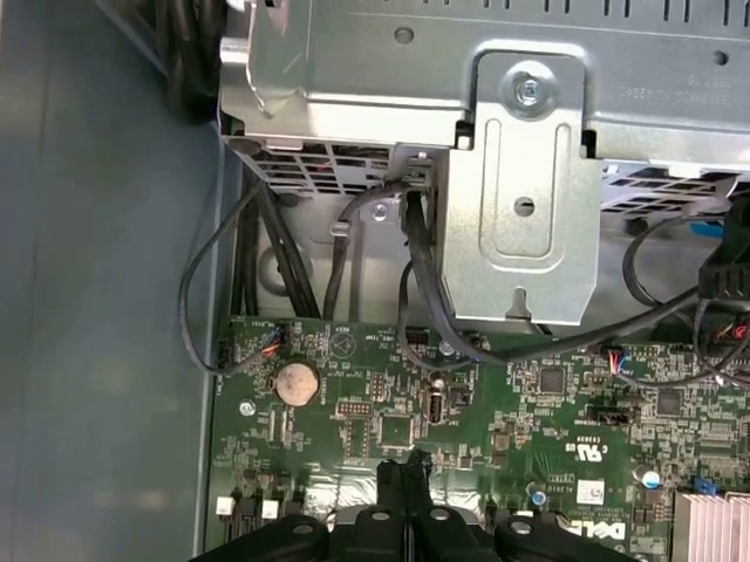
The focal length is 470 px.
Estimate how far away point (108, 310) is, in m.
0.134
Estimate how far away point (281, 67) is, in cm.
11.1
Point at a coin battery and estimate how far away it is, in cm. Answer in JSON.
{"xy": [295, 382], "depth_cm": 21.9}
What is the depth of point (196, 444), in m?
0.210
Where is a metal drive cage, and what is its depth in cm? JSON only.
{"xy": [526, 176], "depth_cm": 14.4}
